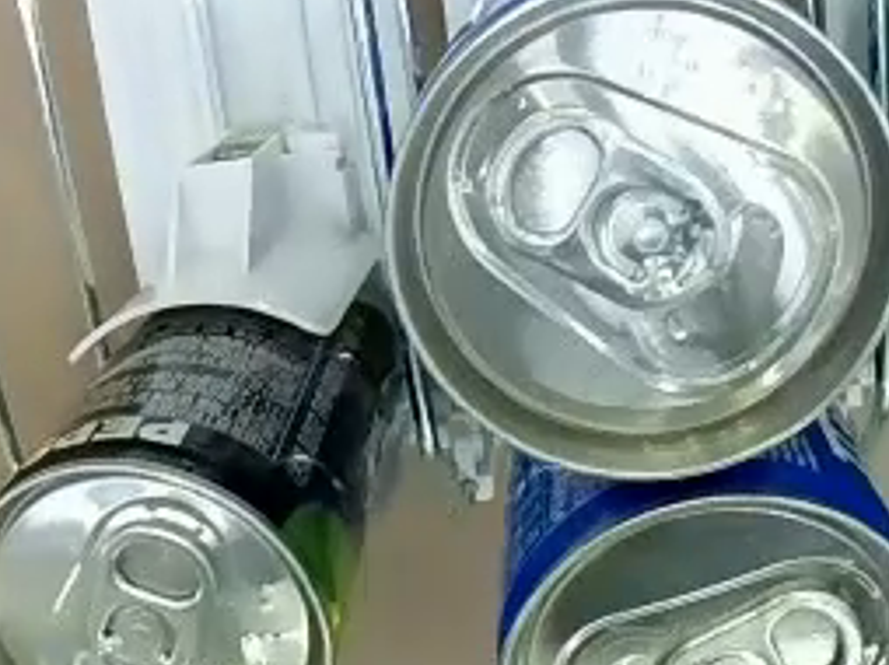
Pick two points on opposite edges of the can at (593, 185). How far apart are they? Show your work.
True size ~ 5.2 cm
Edge pixels: (420, 102), (883, 326)
Apparent size = sqrt((883 - 420)**2 + (326 - 102)**2) = 514 px
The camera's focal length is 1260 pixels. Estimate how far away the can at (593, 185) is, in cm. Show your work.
Distance from the camera = focal length * true size / apparent size = 1260 * 5.2 / 514 = 12.7 cm
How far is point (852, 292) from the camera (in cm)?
12.6
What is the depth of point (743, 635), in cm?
14.0
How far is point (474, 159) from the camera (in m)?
0.122
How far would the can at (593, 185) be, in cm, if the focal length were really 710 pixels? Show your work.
Distance from the camera = focal length * true size / apparent size = 710 * 5.2 / 514 = 7.2 cm
